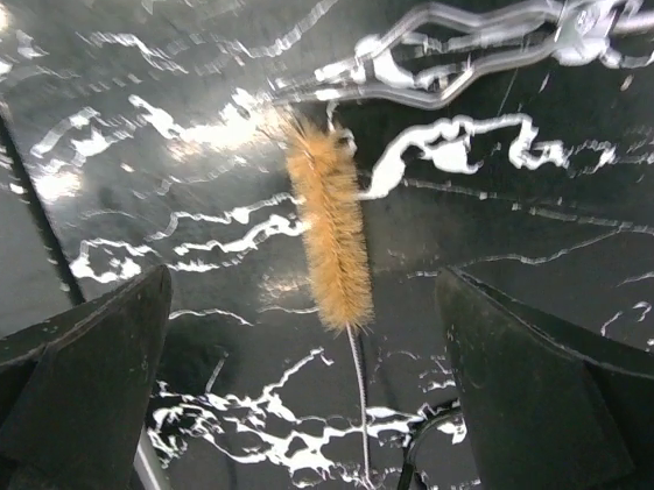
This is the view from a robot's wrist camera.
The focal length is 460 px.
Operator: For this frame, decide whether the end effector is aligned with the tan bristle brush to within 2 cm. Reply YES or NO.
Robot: YES
